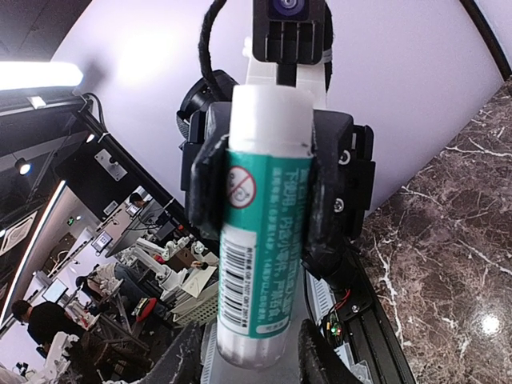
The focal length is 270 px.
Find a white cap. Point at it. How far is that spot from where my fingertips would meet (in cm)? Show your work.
Where the fingertips would meet: pixel (249, 331), depth ~ 9.4 cm
White cap: pixel (270, 115), depth ~ 6.0 cm
Ahead = object depth - fingertip depth = 6.0 - 9.4 = -3.4 cm
Right of the fingertips ~ 0.5 cm
Down from the fingertips ~ -6.9 cm
Straight-line distance = sqrt(ahead**2 + right**2 + down**2) = sqrt((-3.4)**2 + 0.5**2 + (-6.9)**2) = 7.7 cm
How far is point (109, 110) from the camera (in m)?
0.636
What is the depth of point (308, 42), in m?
0.117
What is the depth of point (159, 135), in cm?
65.2
